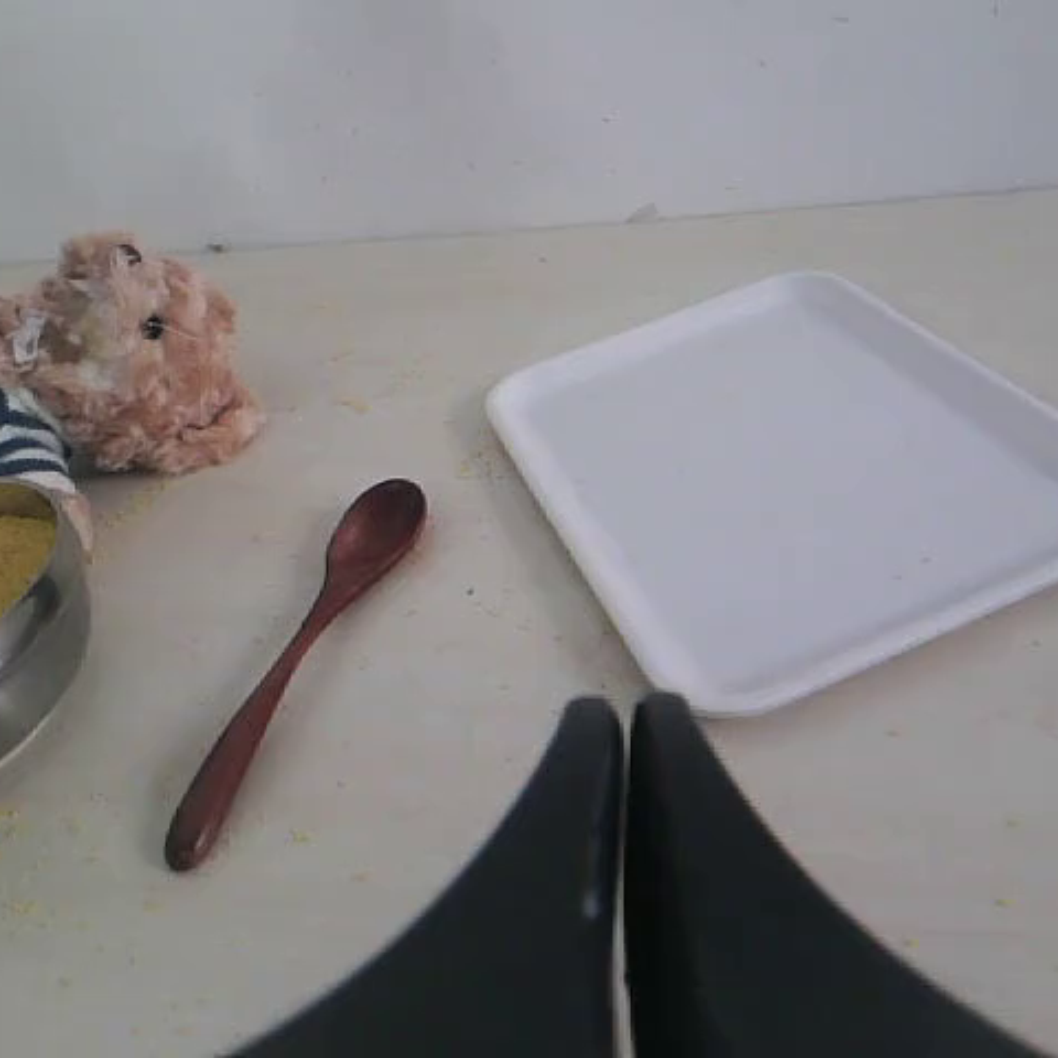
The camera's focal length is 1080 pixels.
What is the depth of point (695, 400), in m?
0.511
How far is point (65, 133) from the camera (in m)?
0.755
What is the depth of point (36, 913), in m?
0.341
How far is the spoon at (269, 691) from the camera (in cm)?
43.2
